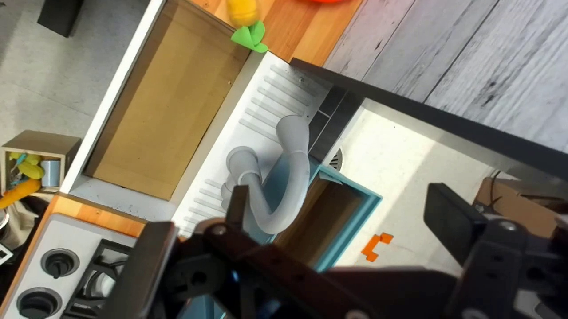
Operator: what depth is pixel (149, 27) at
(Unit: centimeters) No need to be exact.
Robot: 43 centimetres.
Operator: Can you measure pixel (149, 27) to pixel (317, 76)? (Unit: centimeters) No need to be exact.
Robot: 24 centimetres.
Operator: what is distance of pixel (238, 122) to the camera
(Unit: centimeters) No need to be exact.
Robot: 50 centimetres.
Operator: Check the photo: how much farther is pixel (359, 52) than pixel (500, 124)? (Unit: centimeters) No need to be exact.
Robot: 21 centimetres.
